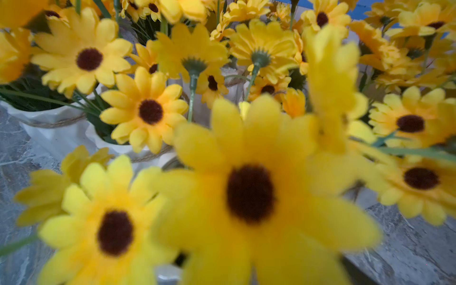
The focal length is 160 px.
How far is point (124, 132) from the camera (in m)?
0.089
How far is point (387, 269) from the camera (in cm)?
15.3
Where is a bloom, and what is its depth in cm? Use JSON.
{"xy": [148, 110], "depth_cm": 9.6}
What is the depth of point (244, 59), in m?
0.126
